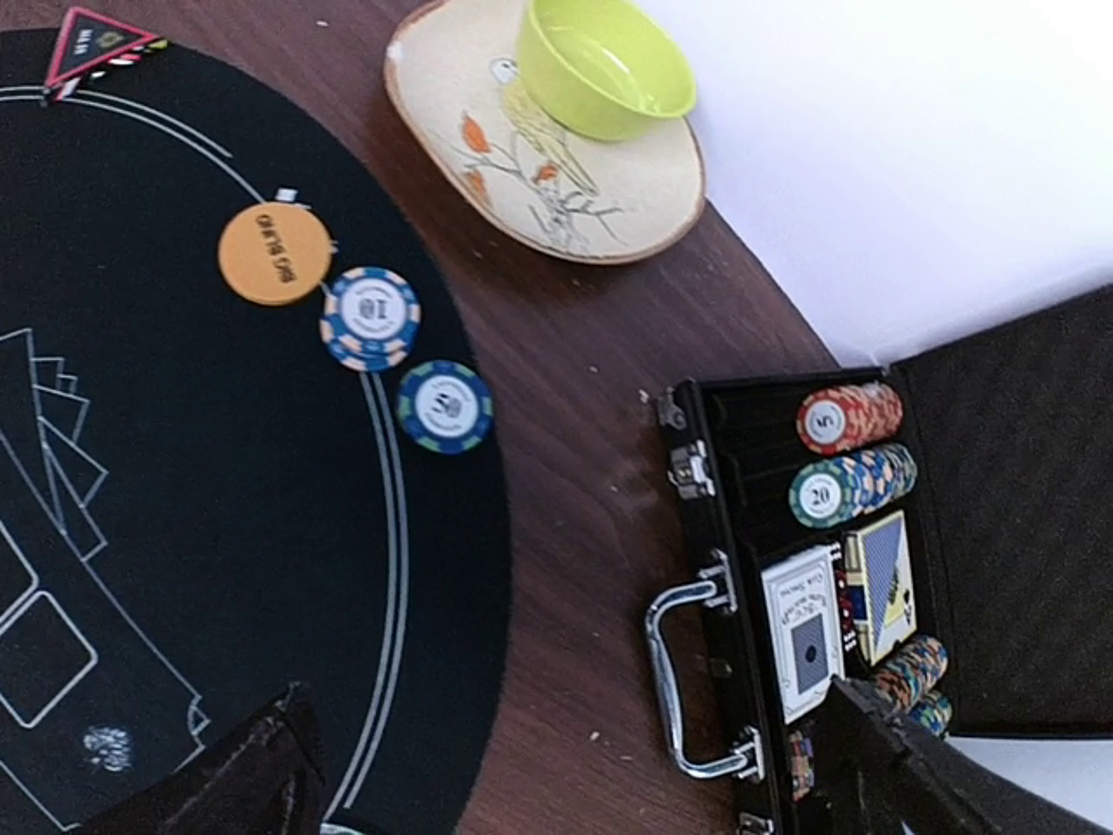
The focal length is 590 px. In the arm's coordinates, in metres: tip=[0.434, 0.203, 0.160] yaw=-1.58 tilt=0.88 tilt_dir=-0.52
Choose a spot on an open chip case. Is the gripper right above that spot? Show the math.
Open chip case: at (866, 515)
Where the gripper would land: (390, 658)
Error right in the picture ≈ 0.292 m
Error up in the picture ≈ 0.067 m
Picture right, in the arm's axes = (cos(yaw), sin(yaw)) = (cos(-1.58), sin(-1.58)) = (-0.009, -1.000)
Picture up, in the arm's axes = (-sin(yaw), cos(yaw)) = (1.000, -0.009)
Move = error right × picture right + error up × picture up = 0.292 × (-0.009, -1.000) + 0.067 × (1.000, -0.009) = (0.064, -0.293) m
Goal = tip + move = (0.434, 0.203) + (0.064, -0.293) = (0.498, -0.090) m
Length of the move = √(0.064² + (-0.293)²) = 0.300 m
Lined up (within 0.02 m)? 0.300 ≥ 0.02, so no
